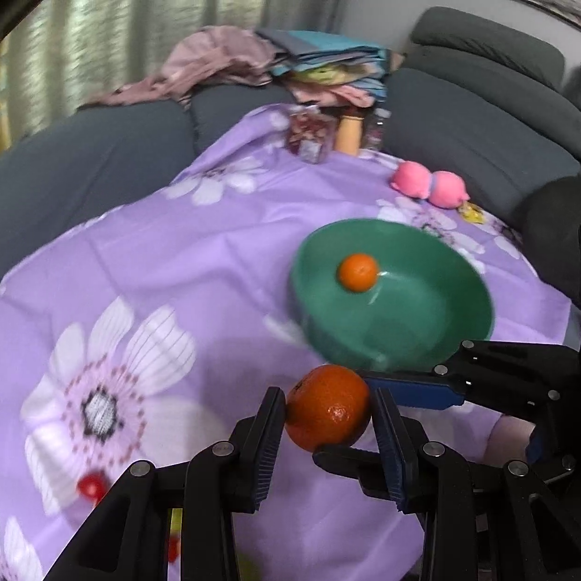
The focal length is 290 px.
Question: What's the actual width across the small orange at (358, 272)?
Answer: approximately 0.050 m

Question: Which is farther out, the green bowl at (427, 323) or the big orange at (329, 412)?
Answer: the green bowl

Question: what depth is the grey sofa at (497, 122) at
Answer: approximately 0.559 m

Question: Which is farther from the spot the photo was taken from, the jar at (310, 136) or the small orange at (358, 272)?
Answer: the jar

